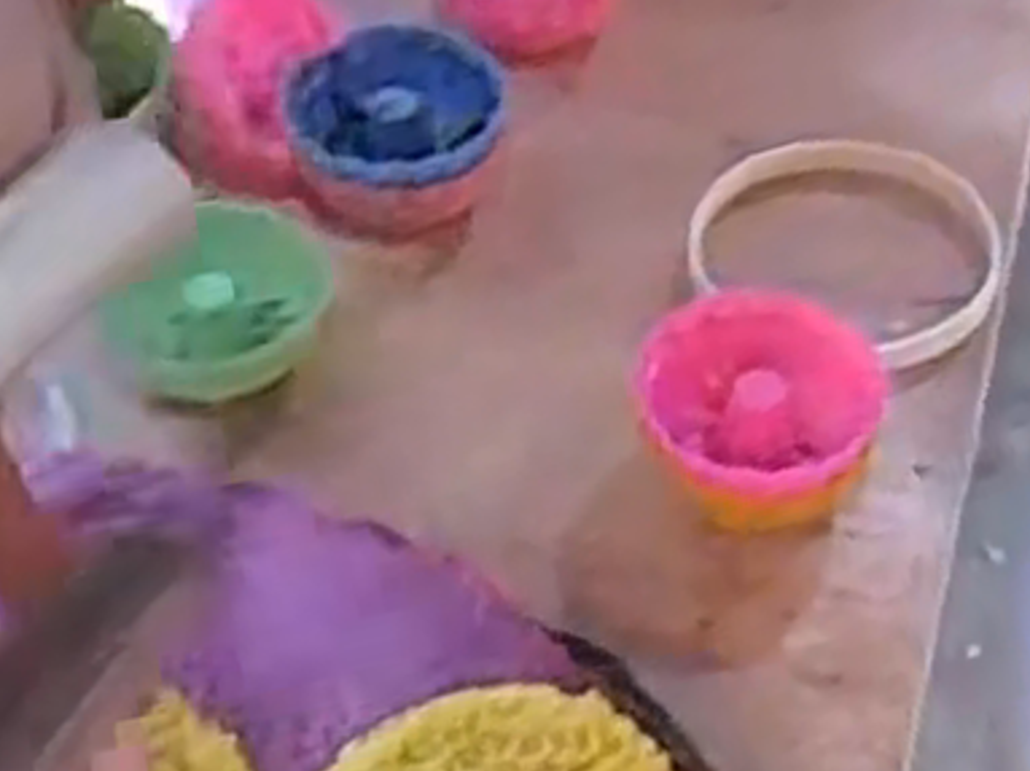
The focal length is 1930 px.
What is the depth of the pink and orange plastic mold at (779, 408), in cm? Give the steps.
Endpoints: (633, 386), (892, 386)
Actual span ≈ 6.7 cm
Apparent span = 892 - 633 = 259 px
Distance from the camera = focal length · actual span / apparent span = 1930 · 6.7 / 259 = 49.9 cm
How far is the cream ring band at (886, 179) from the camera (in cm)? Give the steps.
Endpoints: (709, 184), (997, 303)
Actual span ≈ 9.1 cm
Apparent span = √((997 - 709)² + (303 - 184)²) = 312 px
Distance from the camera = focal length · actual span / apparent span = 1930 · 9.1 / 312 = 56.3 cm
